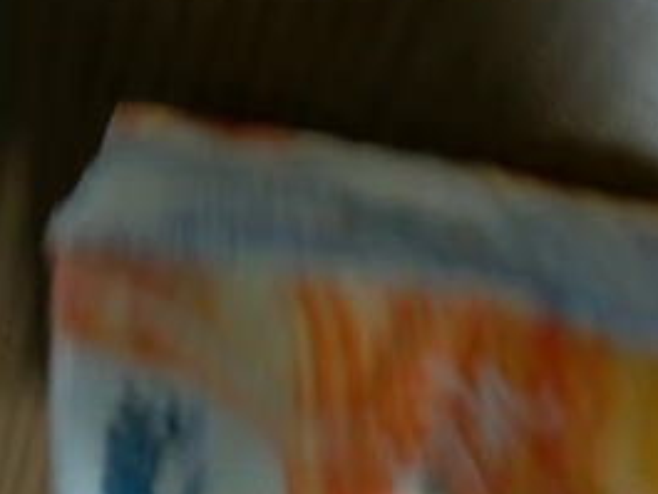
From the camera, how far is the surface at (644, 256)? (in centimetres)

Roughly 9.1 cm.

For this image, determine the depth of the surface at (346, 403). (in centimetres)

Roughly 7.9 cm.

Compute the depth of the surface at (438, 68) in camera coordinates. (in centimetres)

Roughly 8.9 cm.

